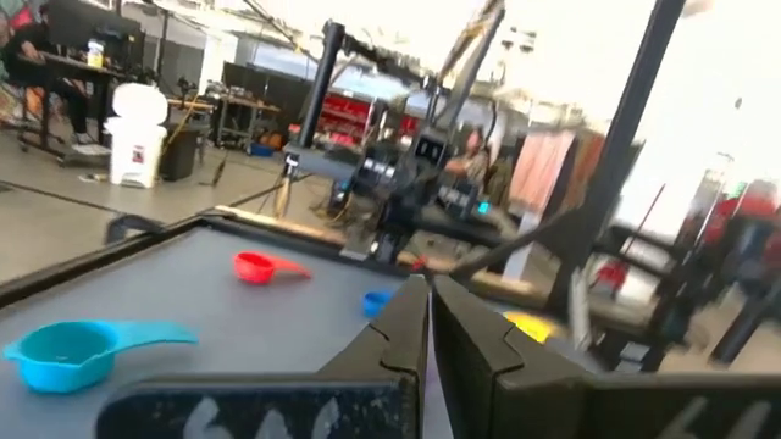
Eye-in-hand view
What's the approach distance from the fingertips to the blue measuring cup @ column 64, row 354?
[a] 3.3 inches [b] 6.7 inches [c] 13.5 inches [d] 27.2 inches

b

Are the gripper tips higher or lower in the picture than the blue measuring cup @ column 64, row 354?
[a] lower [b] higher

b

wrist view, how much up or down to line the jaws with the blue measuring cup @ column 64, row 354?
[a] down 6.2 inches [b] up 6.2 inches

a

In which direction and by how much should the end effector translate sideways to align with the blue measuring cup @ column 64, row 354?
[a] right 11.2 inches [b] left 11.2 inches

b

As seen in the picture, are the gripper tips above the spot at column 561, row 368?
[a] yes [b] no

a

